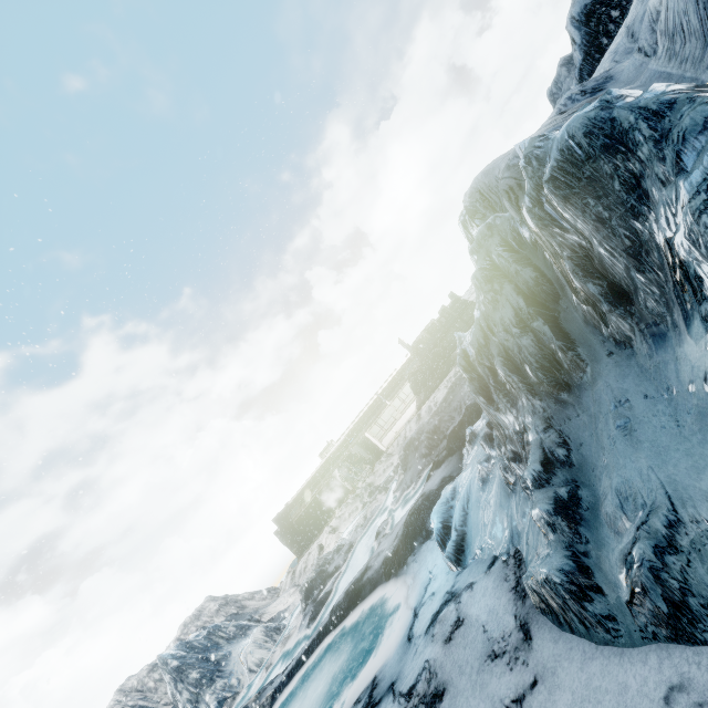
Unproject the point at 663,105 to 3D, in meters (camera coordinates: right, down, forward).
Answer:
(2.63, -2.12, 3.02)

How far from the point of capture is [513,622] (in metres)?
5.25

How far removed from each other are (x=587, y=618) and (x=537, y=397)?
264cm

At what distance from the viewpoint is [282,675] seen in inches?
575

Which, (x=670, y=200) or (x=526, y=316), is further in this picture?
(x=526, y=316)

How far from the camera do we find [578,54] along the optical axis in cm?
1338

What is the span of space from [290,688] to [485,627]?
40.0 ft

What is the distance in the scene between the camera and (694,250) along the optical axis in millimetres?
2932

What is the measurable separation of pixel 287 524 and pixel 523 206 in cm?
3928

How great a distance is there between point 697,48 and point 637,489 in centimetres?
592

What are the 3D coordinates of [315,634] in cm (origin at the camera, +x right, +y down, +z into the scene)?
(-156, 1149, 1450)

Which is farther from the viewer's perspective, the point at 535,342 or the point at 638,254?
the point at 535,342

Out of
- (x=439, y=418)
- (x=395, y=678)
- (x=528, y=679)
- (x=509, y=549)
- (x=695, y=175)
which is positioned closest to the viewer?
(x=695, y=175)

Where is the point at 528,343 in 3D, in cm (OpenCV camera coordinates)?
(259, -16, 527)

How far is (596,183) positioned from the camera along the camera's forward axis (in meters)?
3.71

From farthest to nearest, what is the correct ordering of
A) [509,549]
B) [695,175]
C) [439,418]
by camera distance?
1. [439,418]
2. [509,549]
3. [695,175]

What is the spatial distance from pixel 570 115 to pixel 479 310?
4.27 meters

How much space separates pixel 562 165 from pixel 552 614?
221 inches

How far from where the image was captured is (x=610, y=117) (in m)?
3.41

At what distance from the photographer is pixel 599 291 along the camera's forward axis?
4.24m

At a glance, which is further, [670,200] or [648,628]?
[648,628]

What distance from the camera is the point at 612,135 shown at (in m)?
3.41

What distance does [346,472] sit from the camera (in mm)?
45125
